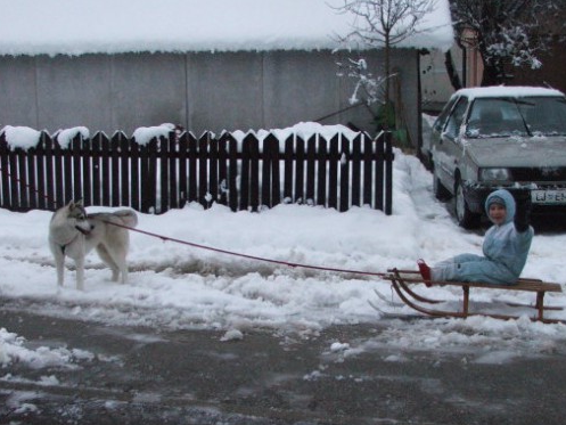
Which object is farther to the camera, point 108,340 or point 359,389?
point 108,340

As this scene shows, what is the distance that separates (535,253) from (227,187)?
3945mm

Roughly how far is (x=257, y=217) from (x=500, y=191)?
4.10 meters

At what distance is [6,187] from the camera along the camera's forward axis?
11.0m

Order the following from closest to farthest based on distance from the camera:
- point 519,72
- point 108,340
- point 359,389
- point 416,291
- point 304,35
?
point 359,389 → point 108,340 → point 416,291 → point 304,35 → point 519,72

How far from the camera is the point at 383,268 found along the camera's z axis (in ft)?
25.9

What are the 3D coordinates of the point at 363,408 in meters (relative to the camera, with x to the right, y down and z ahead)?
(0.48, 1.16, 4.65)

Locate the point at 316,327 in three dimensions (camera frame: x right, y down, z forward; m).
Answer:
(0.26, 0.91, 6.21)

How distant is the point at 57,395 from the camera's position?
4.90 m

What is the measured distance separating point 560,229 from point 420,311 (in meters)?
4.41

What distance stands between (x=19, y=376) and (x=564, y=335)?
3.94m

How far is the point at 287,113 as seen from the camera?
1570 centimetres

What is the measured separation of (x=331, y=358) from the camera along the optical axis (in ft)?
18.1

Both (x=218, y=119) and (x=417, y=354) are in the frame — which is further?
(x=218, y=119)

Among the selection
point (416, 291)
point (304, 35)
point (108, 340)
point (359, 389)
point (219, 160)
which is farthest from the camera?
point (304, 35)

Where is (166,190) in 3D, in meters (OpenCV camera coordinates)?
(-1.53, -0.29, 10.36)

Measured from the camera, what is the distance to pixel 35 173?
10.9 metres

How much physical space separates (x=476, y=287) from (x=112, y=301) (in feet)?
10.5

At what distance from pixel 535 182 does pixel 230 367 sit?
208 inches

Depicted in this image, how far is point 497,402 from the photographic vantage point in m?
4.72

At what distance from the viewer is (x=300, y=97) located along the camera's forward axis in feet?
51.1

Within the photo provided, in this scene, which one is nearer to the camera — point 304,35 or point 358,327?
point 358,327

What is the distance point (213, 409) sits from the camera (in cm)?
468
